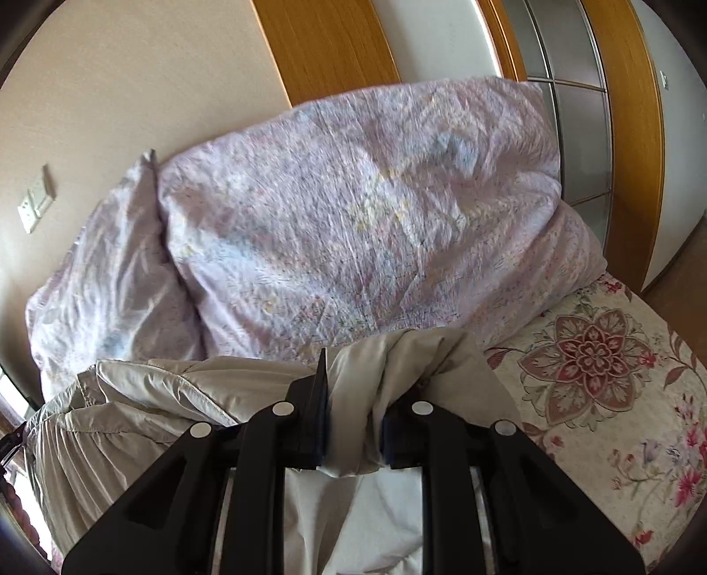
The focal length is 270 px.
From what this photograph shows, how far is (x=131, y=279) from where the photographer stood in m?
0.259

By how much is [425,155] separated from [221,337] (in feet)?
0.997

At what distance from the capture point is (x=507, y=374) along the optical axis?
0.249 meters

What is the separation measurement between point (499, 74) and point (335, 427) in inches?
19.59

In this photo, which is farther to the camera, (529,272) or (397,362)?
(529,272)

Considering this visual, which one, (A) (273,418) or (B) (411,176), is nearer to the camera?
(A) (273,418)

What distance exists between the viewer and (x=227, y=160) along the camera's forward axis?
26.3cm

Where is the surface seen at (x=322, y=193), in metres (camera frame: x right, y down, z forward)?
(-0.029, -0.089, 0.248)

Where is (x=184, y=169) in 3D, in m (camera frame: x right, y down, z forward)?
(-0.209, -0.148, 0.271)

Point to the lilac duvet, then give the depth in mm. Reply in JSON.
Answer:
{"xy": [353, 212], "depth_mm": 247}

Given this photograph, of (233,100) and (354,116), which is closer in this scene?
(354,116)

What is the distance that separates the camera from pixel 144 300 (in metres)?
0.271

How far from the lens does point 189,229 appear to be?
0.838 feet

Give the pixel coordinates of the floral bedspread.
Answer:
(596, 376)

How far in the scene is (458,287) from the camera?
0.263 metres

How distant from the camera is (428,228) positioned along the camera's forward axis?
240 millimetres

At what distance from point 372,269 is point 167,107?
0.386m

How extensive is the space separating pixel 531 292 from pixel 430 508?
0.288 metres

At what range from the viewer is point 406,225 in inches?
9.49
